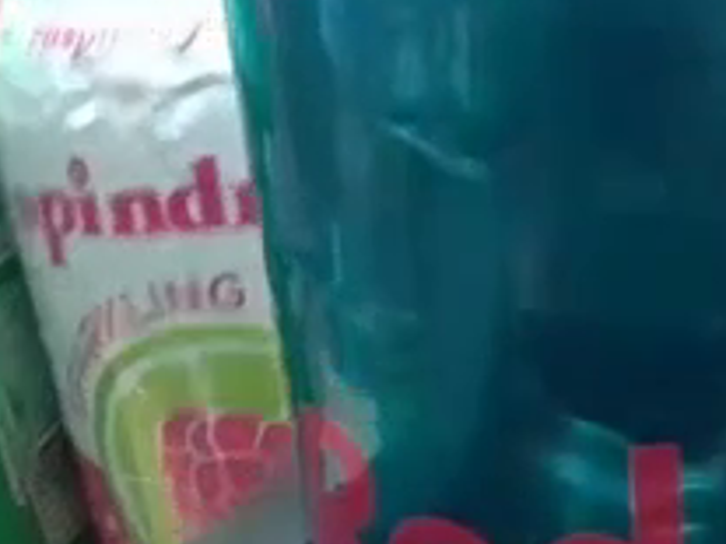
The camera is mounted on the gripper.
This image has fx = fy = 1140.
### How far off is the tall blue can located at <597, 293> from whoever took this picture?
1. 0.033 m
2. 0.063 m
2

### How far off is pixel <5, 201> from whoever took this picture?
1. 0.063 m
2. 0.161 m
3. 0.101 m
2

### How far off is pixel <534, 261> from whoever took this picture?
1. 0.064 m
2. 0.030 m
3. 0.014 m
1

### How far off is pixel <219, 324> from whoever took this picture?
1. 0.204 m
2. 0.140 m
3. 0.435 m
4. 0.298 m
2

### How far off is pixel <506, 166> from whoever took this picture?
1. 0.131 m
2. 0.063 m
2

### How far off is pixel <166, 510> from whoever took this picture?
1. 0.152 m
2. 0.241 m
1

